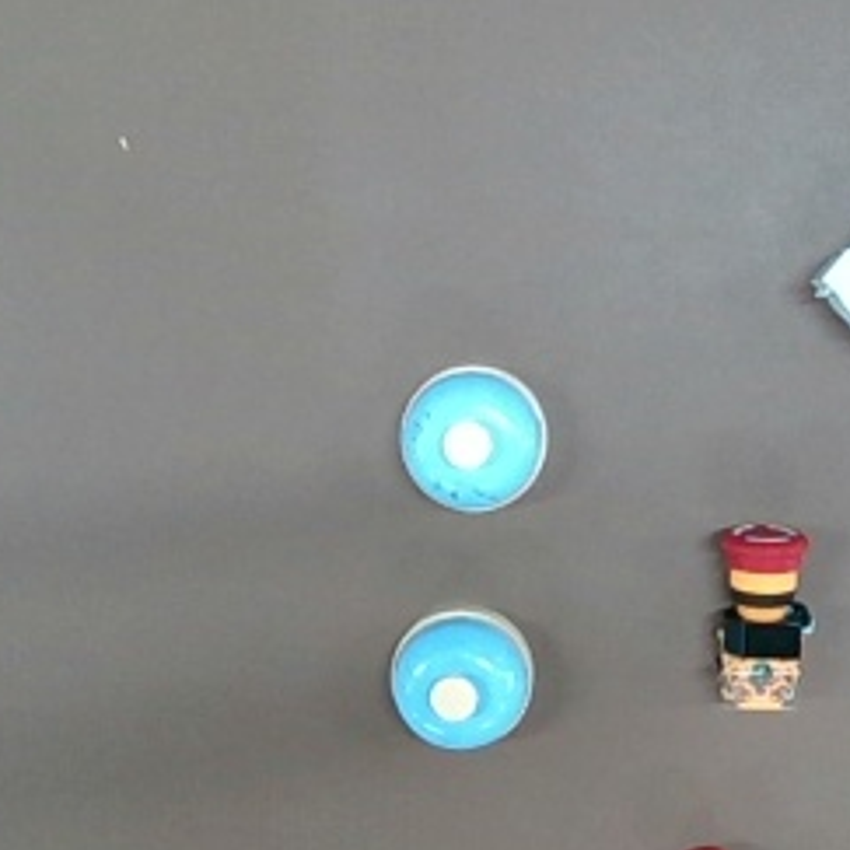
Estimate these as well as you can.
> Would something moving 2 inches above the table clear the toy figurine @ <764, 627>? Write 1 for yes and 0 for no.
1
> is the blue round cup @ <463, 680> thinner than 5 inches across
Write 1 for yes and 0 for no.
1
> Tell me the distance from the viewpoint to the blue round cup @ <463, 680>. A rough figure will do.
23 inches
